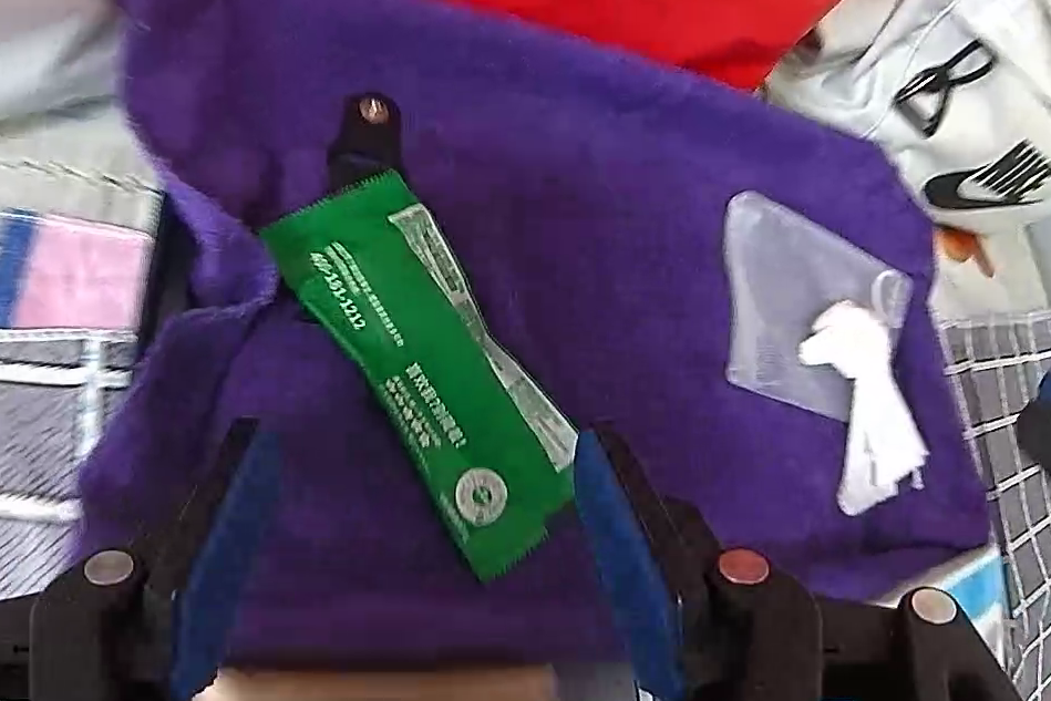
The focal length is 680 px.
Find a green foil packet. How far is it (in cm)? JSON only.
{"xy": [366, 259], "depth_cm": 21.0}
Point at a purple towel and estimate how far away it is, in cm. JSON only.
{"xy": [580, 175], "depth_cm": 26.0}
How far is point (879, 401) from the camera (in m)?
0.244
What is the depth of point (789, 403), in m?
0.250
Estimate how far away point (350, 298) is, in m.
0.204
